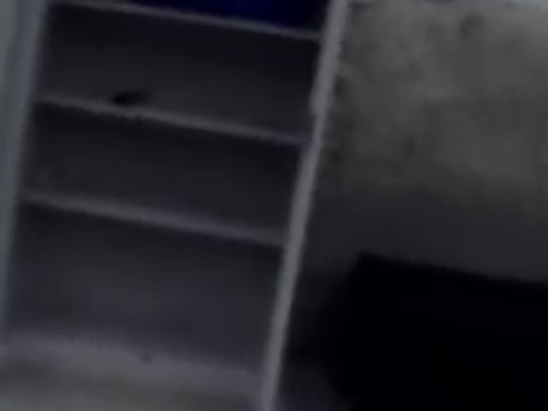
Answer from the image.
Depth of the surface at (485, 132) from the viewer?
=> about 12.9 ft
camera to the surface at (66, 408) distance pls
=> about 10.5 ft
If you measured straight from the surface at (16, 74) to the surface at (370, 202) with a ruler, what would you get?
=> about 4.6 ft
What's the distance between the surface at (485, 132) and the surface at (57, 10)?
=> about 5.4 ft
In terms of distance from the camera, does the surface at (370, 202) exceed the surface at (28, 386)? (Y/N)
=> Y
